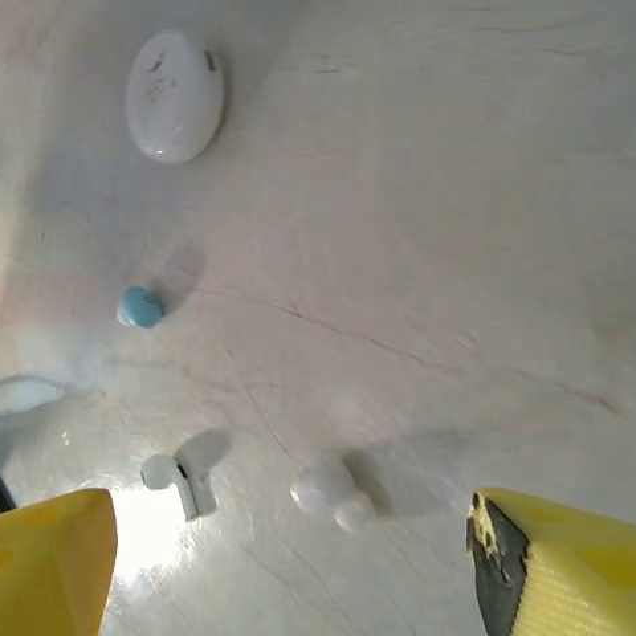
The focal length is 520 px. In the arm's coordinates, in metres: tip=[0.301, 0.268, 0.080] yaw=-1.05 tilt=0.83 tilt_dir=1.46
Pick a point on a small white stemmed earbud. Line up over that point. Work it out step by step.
Small white stemmed earbud: pixel (176, 482)
Spot straight below the gripper: (454, 442)
Error right in the image ≈ -0.127 m
Error up in the image ≈ -0.037 m
Image right, in the arm's axes = (cos(yaw), sin(yaw)) = (cos(-1.05), sin(-1.05)) = (0.498, -0.867)
Image up, in the arm's axes = (-sin(yaw), cos(yaw)) = (0.867, 0.498)
Move = error right * image right + error up * image up = -0.127 * (0.498, -0.867) + (-0.037) * (0.867, 0.498) = (-0.095, 0.092) m
New position = tip + move = (0.301, 0.268) + (-0.095, 0.092) = (0.206, 0.360) m
Distance to move = sqrt((-0.095)^2 + 0.092^2) = 0.132 m
Lined up already (within 0.02 m)? 0.132 >= 0.02, so no
